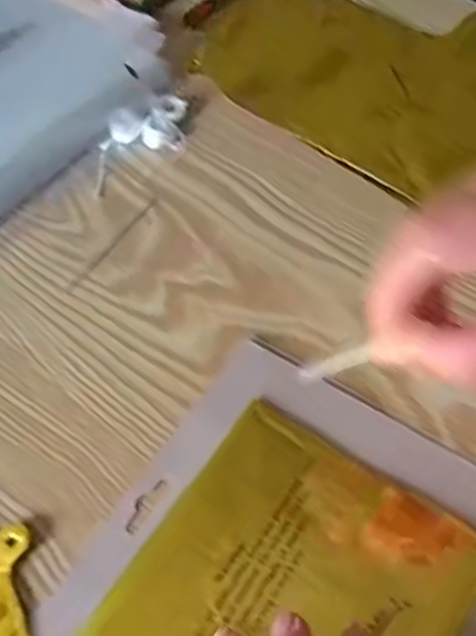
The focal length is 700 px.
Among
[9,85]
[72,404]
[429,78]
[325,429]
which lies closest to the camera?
[325,429]

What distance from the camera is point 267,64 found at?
483 mm

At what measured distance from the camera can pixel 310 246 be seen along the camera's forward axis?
406mm

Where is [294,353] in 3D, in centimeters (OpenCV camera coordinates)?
(3.0, 1.9, 36.3)

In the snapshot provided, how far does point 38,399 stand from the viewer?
14.85 inches

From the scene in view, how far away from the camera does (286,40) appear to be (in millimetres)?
491

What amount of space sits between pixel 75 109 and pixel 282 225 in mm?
166

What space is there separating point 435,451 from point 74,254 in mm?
236

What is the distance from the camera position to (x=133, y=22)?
507 mm

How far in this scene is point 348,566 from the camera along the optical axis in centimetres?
30.3

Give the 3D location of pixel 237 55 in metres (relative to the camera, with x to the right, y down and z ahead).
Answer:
(0.001, -0.183, 0.489)

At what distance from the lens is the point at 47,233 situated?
43.4cm

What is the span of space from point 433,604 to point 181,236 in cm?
24.6

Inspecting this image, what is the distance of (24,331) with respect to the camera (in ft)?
1.317

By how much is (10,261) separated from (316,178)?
0.622ft

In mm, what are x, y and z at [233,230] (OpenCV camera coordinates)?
(-2, -52, 420)

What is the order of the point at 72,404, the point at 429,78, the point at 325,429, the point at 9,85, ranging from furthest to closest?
the point at 9,85 > the point at 429,78 > the point at 72,404 > the point at 325,429

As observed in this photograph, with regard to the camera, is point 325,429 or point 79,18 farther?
point 79,18

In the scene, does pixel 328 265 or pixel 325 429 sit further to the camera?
pixel 328 265

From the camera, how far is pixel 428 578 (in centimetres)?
29.6

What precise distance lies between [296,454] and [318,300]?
94 millimetres

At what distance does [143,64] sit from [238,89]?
0.067 m

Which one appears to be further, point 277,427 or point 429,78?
point 429,78
